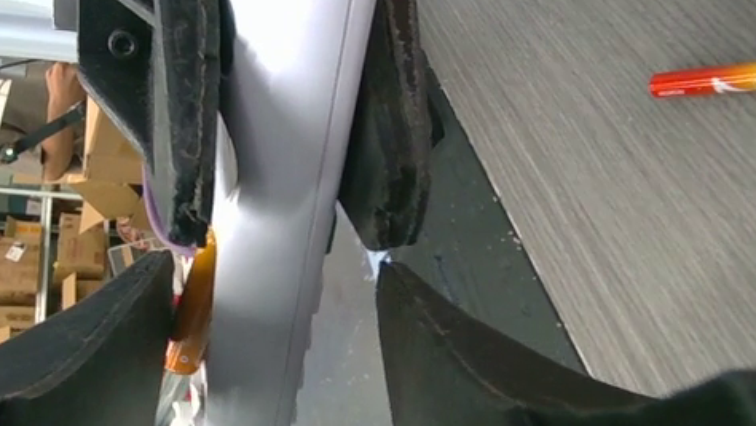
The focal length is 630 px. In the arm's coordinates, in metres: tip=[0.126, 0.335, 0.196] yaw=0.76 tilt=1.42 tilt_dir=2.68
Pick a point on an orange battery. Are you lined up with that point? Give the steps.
Orange battery: at (750, 77)
Where the gripper would land if lowered straight down: (749, 306)
Error right in the image: about 0.024 m
Error up in the image: about 0.075 m
Image right, in the arm's axes = (cos(yaw), sin(yaw)) = (cos(0.76), sin(0.76)) = (0.725, 0.689)
Image up, in the arm's axes = (-sin(yaw), cos(yaw)) = (-0.689, 0.725)
Move = error right * image right + error up * image up = 0.024 * (0.725, 0.689) + 0.075 * (-0.689, 0.725) = (-0.034, 0.071) m
Goal = tip + move = (0.126, 0.335) + (-0.034, 0.071) = (0.092, 0.406) m
Distance to move = sqrt((-0.034)^2 + 0.071^2) = 0.079 m
Lined up (within 0.02 m)? 0.079 >= 0.02, so no
